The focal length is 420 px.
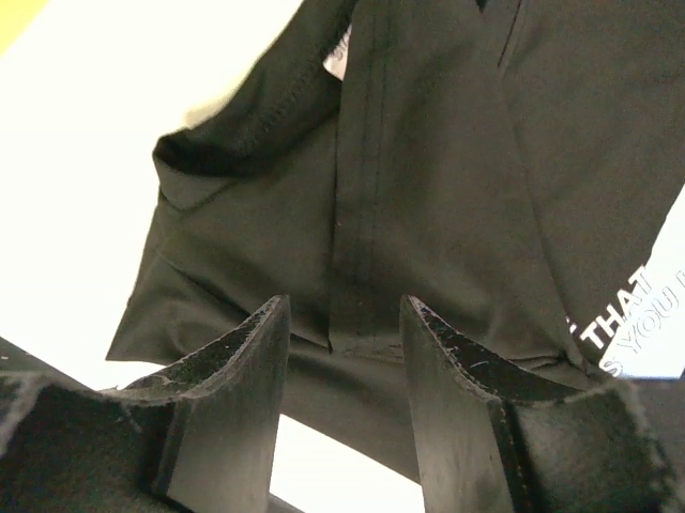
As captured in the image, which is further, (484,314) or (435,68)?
(484,314)

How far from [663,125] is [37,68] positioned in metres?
0.267

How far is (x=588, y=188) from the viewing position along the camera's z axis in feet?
0.598

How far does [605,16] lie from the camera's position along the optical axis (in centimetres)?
17.0

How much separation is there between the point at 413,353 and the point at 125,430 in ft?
0.276

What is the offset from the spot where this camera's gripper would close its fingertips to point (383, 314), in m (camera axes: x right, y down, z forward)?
(0.017, 0.009, 0.025)

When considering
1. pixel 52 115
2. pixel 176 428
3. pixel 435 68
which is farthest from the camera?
pixel 52 115

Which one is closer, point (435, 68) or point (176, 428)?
point (176, 428)

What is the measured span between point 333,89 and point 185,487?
15.2 cm

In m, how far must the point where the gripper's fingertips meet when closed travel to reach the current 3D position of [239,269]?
0.048

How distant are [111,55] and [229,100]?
5.6 centimetres

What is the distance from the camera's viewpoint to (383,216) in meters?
0.170

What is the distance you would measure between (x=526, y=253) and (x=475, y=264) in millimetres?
23

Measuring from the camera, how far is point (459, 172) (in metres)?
0.167

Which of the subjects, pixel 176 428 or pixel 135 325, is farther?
pixel 135 325

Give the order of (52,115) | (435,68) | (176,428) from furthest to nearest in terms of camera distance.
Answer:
(52,115) → (435,68) → (176,428)

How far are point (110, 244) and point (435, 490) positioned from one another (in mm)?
169

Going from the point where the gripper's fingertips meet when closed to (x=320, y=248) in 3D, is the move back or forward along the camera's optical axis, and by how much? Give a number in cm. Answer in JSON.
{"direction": "forward", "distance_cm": 2.6}

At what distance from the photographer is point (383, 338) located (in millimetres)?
174

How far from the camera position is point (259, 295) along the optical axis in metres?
0.172

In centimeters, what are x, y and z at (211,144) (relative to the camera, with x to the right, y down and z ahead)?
(-5.4, -4.4, 16.8)

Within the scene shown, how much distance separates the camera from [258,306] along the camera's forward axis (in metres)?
0.171

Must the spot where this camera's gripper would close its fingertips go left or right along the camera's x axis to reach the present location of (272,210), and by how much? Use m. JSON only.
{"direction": "left", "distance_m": 0.028}

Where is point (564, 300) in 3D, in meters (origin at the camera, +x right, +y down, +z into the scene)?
(0.102, 0.022, 0.191)

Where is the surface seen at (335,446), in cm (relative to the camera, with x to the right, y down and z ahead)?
(-0.5, 9.6, 20.6)

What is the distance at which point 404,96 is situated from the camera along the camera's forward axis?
0.154 meters

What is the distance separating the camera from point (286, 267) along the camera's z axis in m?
0.175
